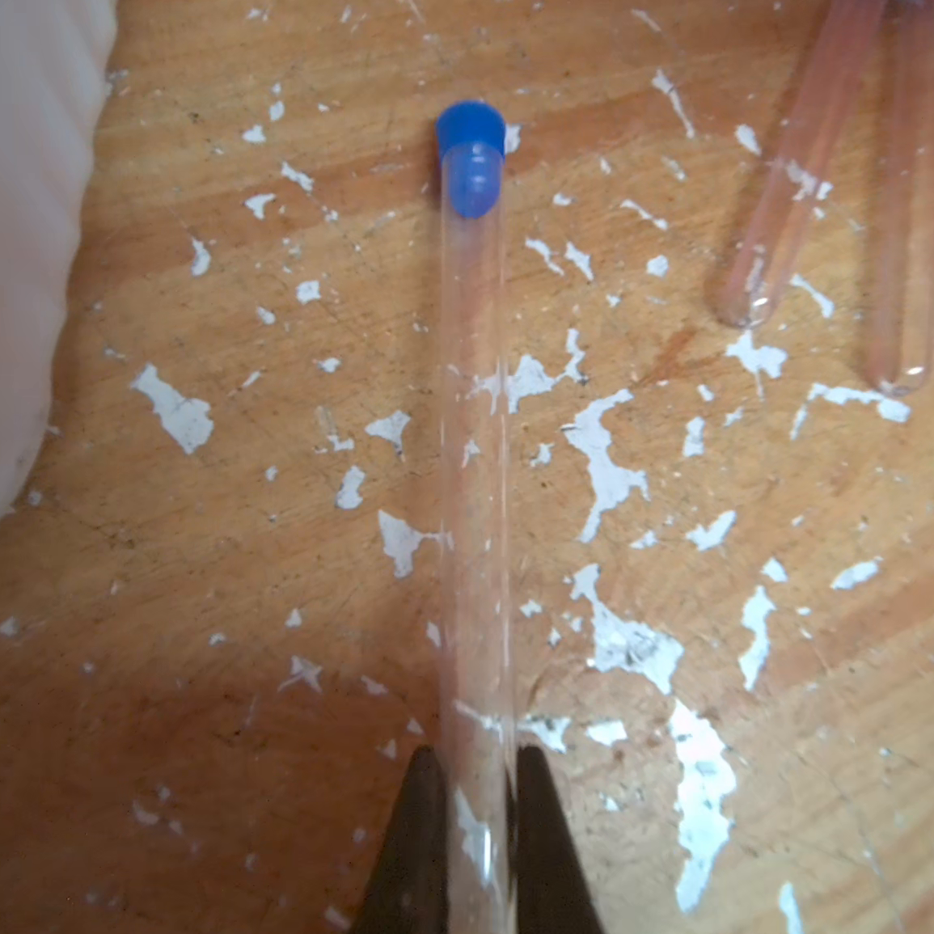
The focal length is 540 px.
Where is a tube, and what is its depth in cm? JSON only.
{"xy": [476, 750], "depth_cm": 11.4}
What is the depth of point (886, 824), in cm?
12.9
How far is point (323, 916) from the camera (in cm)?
10.4
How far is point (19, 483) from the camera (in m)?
0.104
